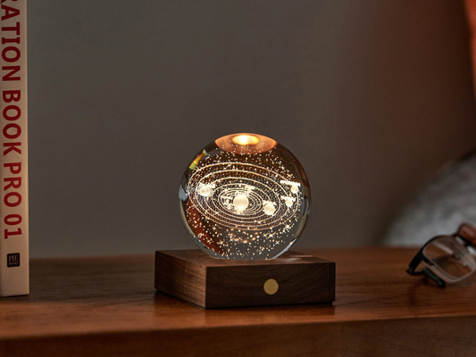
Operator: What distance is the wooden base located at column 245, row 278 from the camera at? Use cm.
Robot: ~52.4 cm.
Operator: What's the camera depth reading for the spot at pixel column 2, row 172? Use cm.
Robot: ~54.5 cm.
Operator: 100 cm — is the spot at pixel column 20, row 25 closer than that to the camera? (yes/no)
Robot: Yes.
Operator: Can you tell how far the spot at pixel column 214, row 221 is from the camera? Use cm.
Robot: ~53.3 cm.
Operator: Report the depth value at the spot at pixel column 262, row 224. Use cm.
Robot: ~53.3 cm.
